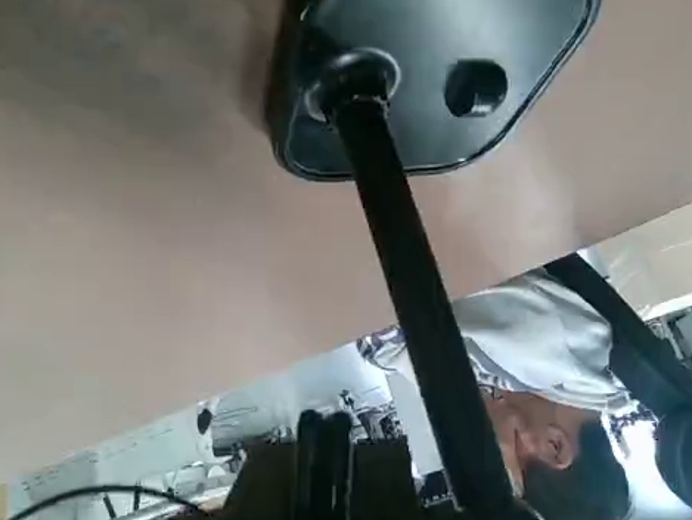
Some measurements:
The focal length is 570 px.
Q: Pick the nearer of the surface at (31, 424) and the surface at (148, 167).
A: the surface at (148, 167)
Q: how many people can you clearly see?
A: just one
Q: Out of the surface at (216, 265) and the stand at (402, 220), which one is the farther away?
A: the surface at (216, 265)
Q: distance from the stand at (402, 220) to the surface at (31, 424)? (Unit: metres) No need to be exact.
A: 0.54 m
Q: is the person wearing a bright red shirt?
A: no, the shirt is mostly white
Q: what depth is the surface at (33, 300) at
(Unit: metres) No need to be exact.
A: 0.34 m
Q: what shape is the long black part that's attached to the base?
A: a long, straight rod
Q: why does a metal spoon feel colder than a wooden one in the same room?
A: metal conducts heat away from your hand faster than wood does.
